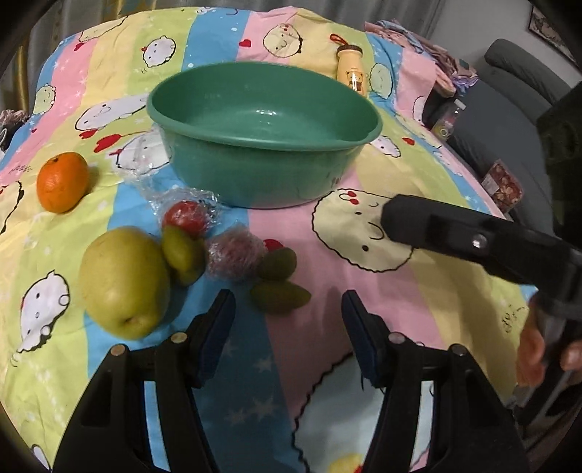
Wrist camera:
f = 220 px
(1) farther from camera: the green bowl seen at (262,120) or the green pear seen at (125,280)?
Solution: the green bowl
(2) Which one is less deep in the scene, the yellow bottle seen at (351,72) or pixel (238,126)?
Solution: pixel (238,126)
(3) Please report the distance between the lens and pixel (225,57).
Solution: 34.7 cm
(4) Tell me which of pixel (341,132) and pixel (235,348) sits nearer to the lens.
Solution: pixel (235,348)
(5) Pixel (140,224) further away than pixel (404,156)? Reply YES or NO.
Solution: NO
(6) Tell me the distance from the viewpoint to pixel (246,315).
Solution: 12.1 cm
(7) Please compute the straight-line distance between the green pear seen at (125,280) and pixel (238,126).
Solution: 22.4 cm
